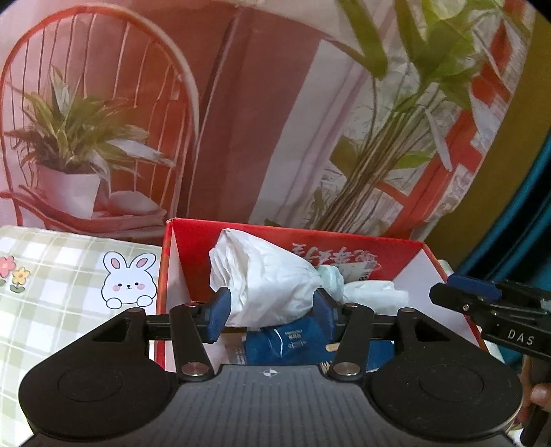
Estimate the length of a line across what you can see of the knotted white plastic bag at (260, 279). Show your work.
Real size: about 6.7 cm
Edge pixels: (241, 326), (274, 245)
Size in the image = sqrt((274 - 241)^2 + (326 - 245)^2) = 87 px
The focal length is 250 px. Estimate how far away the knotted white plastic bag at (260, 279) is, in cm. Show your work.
Depth = focal length * real size / size in the image = 250 * 6.7 / 87 = 19.3 cm
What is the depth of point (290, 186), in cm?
39.3
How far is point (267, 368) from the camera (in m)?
0.061
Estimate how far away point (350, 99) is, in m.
0.298
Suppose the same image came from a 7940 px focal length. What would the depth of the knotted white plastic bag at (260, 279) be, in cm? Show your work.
Depth = focal length * real size / size in the image = 7940 * 6.7 / 87 = 611.5 cm
